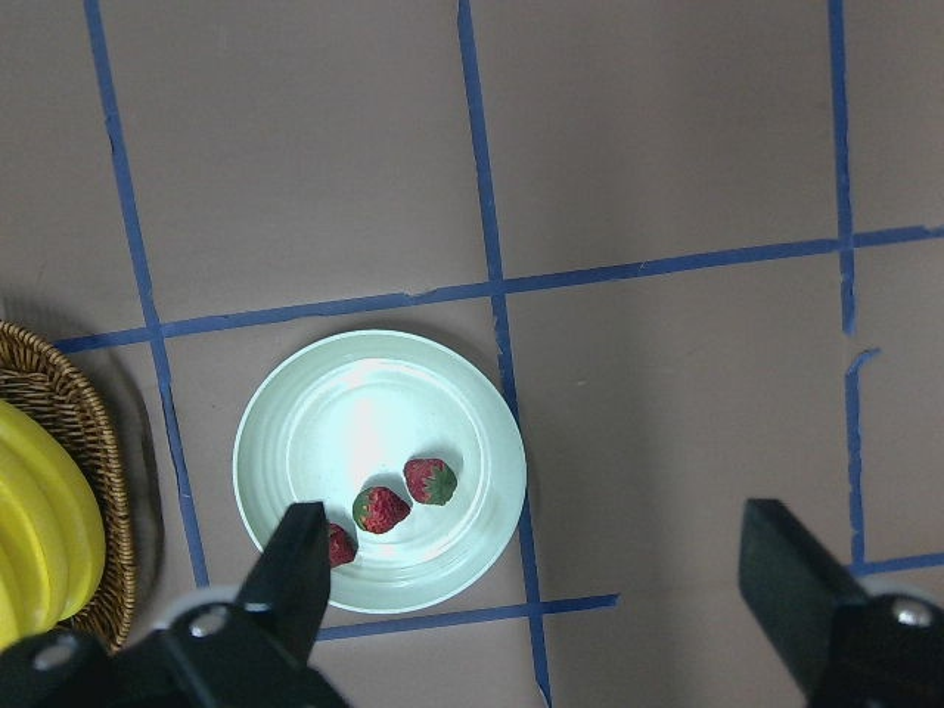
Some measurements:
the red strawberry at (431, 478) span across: 3cm
